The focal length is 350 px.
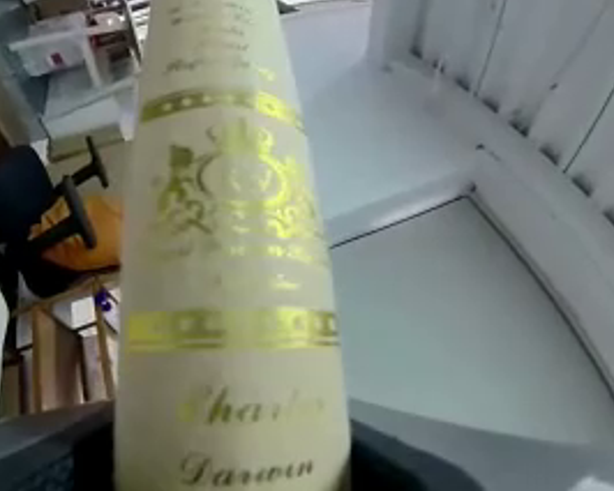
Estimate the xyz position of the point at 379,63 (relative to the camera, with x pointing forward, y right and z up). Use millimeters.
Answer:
(2482, 590, 1343)

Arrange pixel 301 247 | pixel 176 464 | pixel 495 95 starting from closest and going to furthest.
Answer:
1. pixel 176 464
2. pixel 301 247
3. pixel 495 95

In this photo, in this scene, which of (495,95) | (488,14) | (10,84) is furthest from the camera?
(495,95)

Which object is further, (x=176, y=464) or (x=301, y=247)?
(x=301, y=247)

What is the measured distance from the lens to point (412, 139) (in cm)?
204.8

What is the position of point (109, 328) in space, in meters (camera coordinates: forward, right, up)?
(0.892, -0.563, -0.253)

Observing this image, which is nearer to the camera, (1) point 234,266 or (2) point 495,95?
(1) point 234,266

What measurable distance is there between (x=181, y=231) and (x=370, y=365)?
1528 millimetres

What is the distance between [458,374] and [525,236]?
2.998 ft

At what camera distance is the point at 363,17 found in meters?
3.144

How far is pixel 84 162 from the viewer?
66.02 inches

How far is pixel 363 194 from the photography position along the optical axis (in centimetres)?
175.9

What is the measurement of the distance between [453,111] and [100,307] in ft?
7.368

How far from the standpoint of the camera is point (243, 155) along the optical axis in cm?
8.5

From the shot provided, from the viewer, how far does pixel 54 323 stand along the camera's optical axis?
0.950 meters

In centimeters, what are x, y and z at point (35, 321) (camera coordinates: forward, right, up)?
(83.9, -80.7, -24.8)

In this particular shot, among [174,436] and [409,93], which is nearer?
[174,436]

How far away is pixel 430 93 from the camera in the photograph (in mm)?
2265

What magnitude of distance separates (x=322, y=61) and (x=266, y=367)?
286.9cm

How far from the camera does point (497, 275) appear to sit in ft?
5.932

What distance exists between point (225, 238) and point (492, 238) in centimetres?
215.1

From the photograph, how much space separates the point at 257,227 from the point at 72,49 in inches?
94.77

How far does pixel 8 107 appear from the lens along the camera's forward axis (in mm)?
1367
